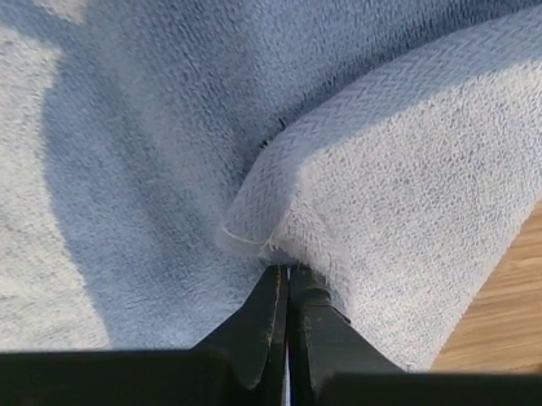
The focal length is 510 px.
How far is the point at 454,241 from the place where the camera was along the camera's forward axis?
15.1 cm

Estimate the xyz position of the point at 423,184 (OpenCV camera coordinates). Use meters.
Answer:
(0.043, -0.005, 0.141)

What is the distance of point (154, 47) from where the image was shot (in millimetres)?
123

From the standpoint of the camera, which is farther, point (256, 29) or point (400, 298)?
point (400, 298)

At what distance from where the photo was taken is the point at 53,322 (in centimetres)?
16.5

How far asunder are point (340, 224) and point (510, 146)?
0.051 m

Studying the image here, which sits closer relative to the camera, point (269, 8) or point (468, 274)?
point (269, 8)

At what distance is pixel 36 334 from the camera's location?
167 mm

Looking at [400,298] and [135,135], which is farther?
[400,298]

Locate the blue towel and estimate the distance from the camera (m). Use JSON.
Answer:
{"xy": [427, 194], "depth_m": 0.143}

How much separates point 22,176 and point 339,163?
8.5 cm

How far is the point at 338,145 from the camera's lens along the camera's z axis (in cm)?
13.5

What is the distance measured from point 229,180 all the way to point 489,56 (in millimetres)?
74

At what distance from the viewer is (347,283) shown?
15.8 cm

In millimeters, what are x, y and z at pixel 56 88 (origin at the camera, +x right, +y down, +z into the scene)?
(-52, -28, 127)

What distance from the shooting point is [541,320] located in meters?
0.178

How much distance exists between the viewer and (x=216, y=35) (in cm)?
12.3
